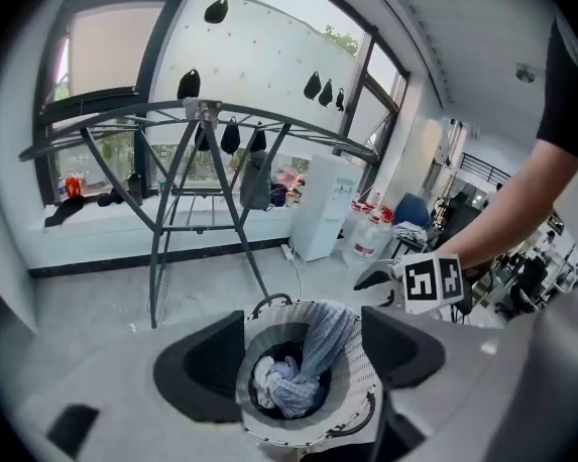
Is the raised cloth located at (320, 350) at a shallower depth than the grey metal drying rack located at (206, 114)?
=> Nope
